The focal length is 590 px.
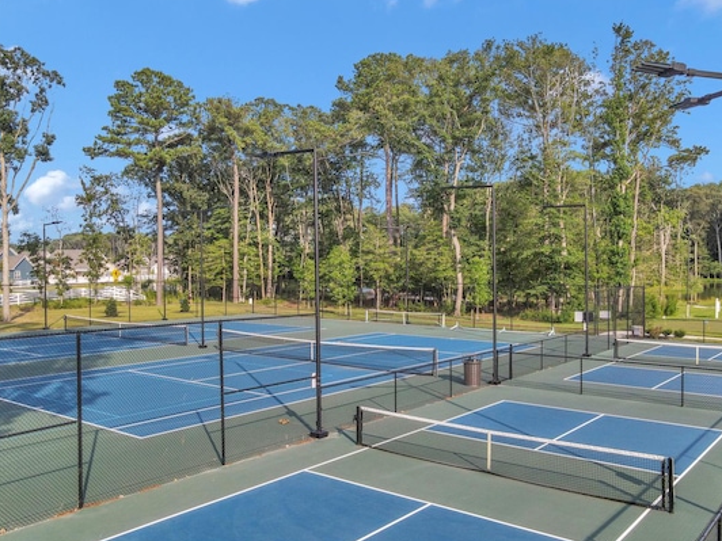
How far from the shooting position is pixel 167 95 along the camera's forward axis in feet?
196

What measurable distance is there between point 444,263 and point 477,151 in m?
11.9

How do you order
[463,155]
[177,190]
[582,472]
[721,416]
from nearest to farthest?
[582,472] < [721,416] < [463,155] < [177,190]

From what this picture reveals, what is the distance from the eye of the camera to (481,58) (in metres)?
52.5

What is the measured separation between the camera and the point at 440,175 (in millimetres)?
53004

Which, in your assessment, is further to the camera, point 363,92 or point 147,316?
point 363,92

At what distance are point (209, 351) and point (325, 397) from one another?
42.6 feet

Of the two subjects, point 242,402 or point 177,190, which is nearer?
point 242,402

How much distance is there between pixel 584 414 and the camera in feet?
58.9

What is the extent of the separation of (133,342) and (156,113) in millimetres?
32625

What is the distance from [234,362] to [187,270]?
4500 cm

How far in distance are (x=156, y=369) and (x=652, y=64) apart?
23969mm

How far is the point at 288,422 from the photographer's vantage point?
17.1 m

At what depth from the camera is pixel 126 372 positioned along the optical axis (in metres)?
26.1

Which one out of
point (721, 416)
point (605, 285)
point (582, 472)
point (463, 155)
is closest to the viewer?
point (582, 472)

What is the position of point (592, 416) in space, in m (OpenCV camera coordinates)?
(7.05, 4.46, 17.59)

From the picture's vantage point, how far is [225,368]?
27071 mm

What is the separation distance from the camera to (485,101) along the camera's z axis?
52102 millimetres

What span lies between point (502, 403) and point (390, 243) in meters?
38.5

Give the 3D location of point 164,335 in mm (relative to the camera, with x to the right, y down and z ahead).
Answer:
(-12560, 4187, 38355)

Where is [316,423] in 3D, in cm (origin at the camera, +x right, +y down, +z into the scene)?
(-118, 414, 1592)

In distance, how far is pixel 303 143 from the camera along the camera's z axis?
2420 inches

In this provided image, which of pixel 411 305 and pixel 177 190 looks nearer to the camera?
pixel 411 305
